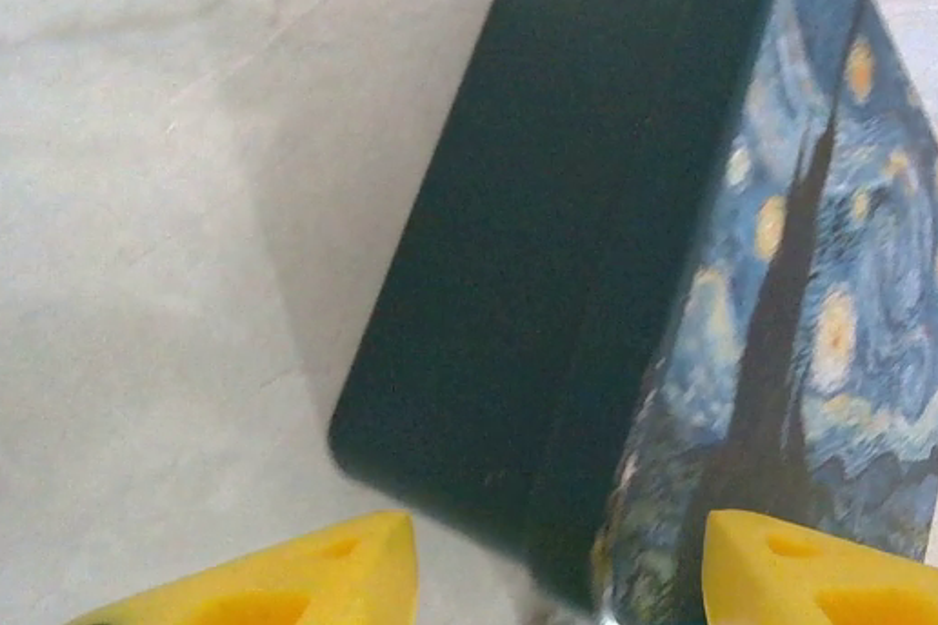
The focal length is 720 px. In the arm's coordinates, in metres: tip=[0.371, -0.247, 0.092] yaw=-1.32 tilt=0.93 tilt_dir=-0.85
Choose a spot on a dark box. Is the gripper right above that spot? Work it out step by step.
Dark box: at (531, 258)
Spot straight below the gripper: (539, 540)
Error right in the picture ≈ 0.026 m
Error up in the picture ≈ 0.036 m
Picture right, in the arm's axes = (cos(yaw), sin(yaw)) = (cos(-1.32), sin(-1.32)) = (0.248, -0.969)
Picture up, in the arm's axes = (-sin(yaw), cos(yaw)) = (0.969, 0.248)
Move = error right × picture right + error up × picture up = 0.026 × (0.248, -0.969) + 0.036 × (0.969, 0.248) = (0.041, -0.016) m
Goal = tip + move = (0.371, -0.247) + (0.041, -0.016) = (0.412, -0.263) m
Length of the move = √(0.041² + (-0.016)²) = 0.044 m
Lined up (within 0.02 m)? 0.044 ≥ 0.02, so no
